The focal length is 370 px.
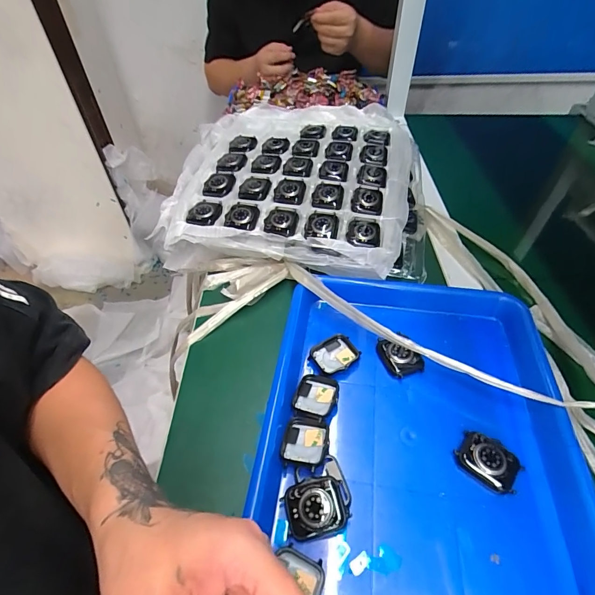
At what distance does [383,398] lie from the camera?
348mm

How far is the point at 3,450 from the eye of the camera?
0.871 feet

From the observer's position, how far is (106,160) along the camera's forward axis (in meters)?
1.205

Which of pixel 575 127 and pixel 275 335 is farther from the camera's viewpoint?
pixel 575 127

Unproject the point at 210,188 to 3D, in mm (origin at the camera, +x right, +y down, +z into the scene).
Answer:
(-114, -143, 483)

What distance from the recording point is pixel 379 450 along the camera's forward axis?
1.036 ft

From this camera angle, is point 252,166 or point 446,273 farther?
point 252,166

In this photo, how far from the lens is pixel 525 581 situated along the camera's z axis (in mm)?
253

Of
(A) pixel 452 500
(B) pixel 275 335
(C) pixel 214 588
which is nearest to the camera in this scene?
(C) pixel 214 588

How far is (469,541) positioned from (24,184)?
152.1cm

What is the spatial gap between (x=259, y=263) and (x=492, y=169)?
0.799m

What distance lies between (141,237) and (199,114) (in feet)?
1.672

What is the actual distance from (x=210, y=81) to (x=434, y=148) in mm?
743

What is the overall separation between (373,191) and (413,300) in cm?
14.8

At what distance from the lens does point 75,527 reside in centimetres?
27.5

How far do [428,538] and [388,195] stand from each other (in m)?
0.364

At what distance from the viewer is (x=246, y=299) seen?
42.1 centimetres

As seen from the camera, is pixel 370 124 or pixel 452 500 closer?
pixel 452 500

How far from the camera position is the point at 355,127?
578 mm

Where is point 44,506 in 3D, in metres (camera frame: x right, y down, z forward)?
(-0.183, 0.151, 0.266)

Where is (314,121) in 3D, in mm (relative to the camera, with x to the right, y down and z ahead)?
(27, -285, 595)

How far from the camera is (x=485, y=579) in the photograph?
10.08 inches

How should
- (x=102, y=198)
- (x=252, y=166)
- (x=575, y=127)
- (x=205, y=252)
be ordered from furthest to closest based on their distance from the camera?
(x=102, y=198), (x=575, y=127), (x=252, y=166), (x=205, y=252)
